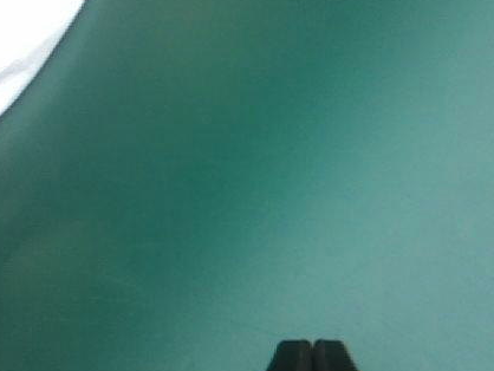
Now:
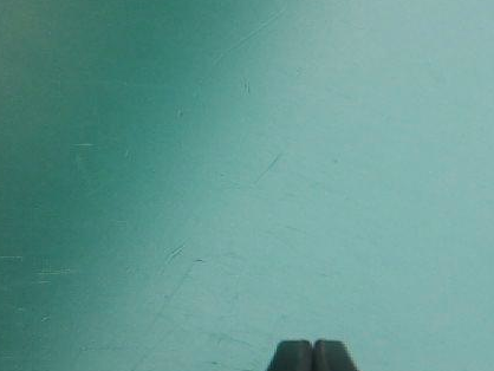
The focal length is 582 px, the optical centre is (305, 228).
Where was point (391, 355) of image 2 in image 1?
out of view
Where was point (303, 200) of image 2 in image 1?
out of view
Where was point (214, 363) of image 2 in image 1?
out of view
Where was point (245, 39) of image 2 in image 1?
[359, 279]
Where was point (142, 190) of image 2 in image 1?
out of view
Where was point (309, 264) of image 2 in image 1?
out of view
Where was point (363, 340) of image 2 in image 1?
out of view
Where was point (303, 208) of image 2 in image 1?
out of view
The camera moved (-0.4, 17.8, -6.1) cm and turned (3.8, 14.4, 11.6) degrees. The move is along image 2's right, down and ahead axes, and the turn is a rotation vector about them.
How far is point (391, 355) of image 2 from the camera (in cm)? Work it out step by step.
Match in image 1: out of view, so can't triangulate
Depth by eye: about 33.0 cm
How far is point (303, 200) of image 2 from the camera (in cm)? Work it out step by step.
Match in image 1: out of view, so can't triangulate
Depth by eye: about 35.5 cm
